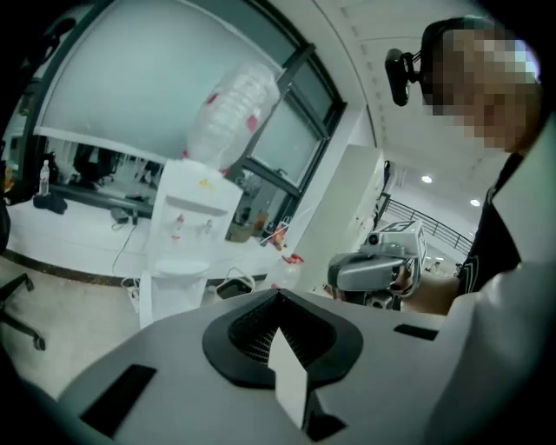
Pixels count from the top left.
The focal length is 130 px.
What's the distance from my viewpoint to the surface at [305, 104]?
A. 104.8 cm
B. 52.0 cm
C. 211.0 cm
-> A.
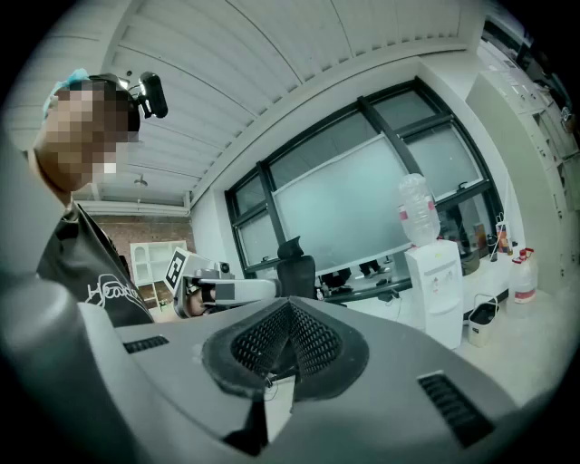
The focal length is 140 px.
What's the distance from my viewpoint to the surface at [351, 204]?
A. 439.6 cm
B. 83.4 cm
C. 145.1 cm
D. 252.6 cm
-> C.
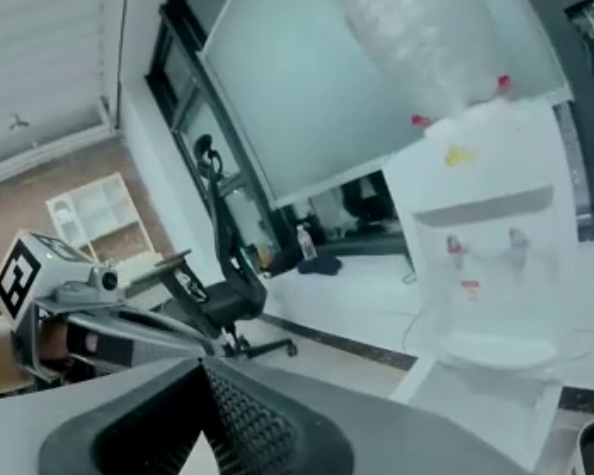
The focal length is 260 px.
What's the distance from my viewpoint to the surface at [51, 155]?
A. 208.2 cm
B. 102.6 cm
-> A.
